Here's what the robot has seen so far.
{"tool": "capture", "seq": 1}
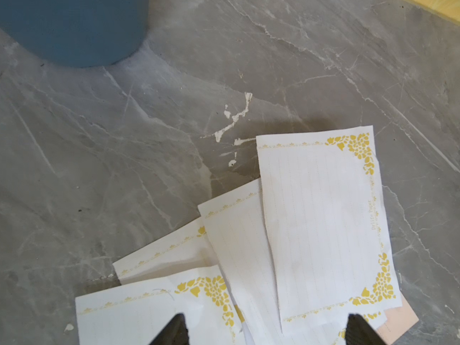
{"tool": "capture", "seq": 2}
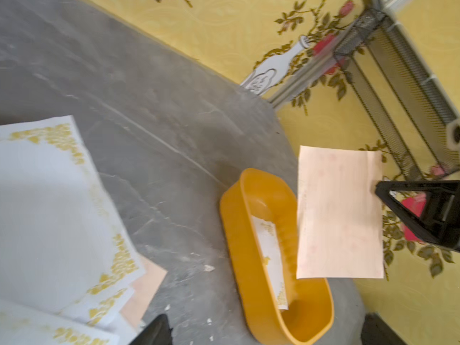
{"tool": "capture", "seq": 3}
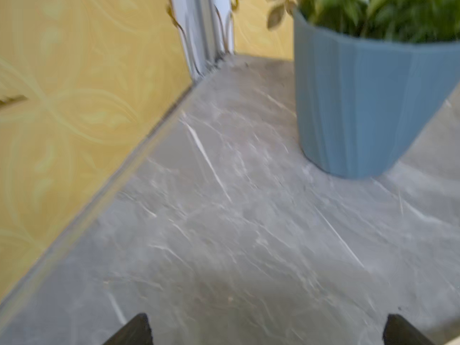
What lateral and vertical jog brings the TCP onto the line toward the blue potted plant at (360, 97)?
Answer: right: 6.4 centimeters, then up: 7.0 centimeters
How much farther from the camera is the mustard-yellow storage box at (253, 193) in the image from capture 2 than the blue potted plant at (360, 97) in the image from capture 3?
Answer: 27.4 centimeters
